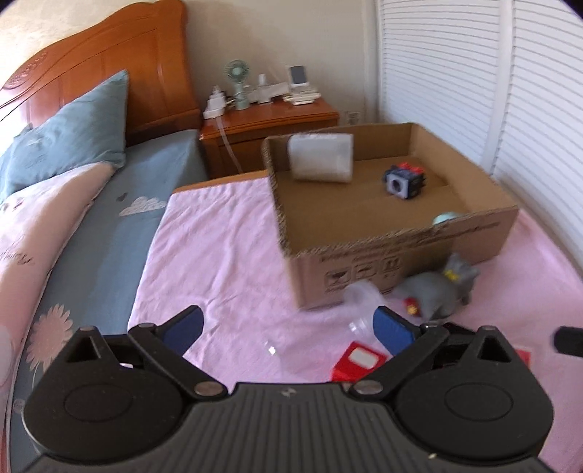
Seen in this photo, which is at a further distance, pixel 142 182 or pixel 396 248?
pixel 142 182

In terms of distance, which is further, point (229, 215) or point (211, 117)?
point (211, 117)

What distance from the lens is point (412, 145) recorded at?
403 mm

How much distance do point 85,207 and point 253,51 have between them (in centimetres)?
91.1

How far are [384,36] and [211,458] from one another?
1.35 metres

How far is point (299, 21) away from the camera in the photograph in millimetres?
884

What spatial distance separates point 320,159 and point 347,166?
0.120 ft

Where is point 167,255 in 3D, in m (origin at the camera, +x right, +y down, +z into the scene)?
(-0.153, 0.015, 0.321)

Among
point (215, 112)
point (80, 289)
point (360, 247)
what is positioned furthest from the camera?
point (215, 112)

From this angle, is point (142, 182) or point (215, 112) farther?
point (215, 112)

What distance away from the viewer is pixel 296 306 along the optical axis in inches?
9.36

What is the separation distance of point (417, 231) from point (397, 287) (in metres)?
0.06

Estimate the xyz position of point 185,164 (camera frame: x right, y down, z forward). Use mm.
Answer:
(-300, -231, 730)

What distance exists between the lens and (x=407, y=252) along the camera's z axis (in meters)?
0.21

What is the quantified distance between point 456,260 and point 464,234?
2.5 centimetres

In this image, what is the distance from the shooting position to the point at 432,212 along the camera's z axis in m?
0.30

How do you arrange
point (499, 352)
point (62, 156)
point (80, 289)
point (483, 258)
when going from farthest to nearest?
point (62, 156) → point (80, 289) → point (483, 258) → point (499, 352)

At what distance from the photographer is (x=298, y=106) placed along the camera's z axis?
35.87 inches

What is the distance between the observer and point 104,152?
705 mm

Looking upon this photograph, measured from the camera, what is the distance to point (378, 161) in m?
0.41

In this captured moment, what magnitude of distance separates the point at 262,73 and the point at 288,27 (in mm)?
252

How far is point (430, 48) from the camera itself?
64.2cm

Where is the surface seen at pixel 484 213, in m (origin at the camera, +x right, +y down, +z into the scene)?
(0.176, -0.027, 0.197)
